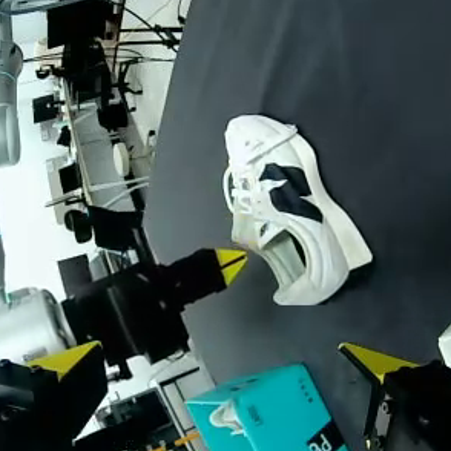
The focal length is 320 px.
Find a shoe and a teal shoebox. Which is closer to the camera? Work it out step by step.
Shoe: at (290, 223), depth: about 36.0 cm
Teal shoebox: at (273, 441), depth: about 44.7 cm
Compare the depths: 36.0 < 44.7
Answer: shoe
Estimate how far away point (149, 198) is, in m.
1.09
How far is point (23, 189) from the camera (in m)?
3.57
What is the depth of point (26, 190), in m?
3.58
